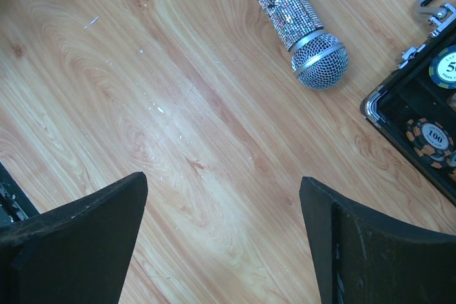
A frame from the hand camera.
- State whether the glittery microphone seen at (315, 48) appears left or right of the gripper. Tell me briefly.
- Right, no doubt.
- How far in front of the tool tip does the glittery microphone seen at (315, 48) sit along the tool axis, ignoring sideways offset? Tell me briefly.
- The glittery microphone seen at (315, 48) is 13.9 cm ahead.
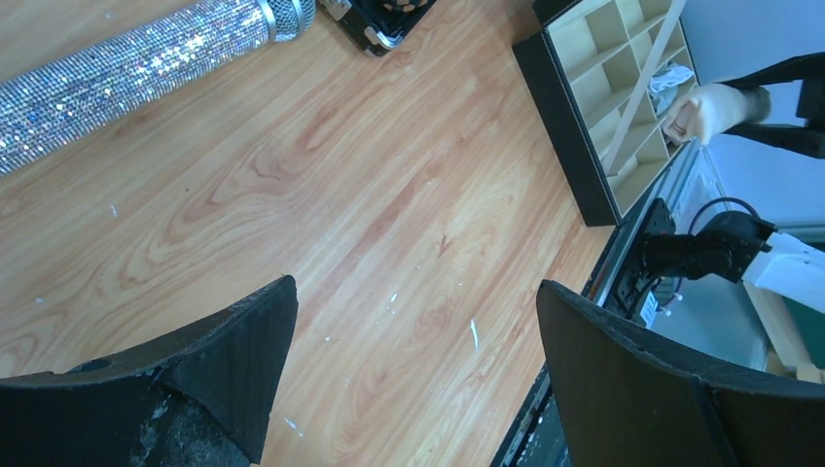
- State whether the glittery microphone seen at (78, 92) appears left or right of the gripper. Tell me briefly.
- Left, no doubt.
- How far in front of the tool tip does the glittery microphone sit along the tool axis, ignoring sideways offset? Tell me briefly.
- The glittery microphone is 12.3 cm ahead.
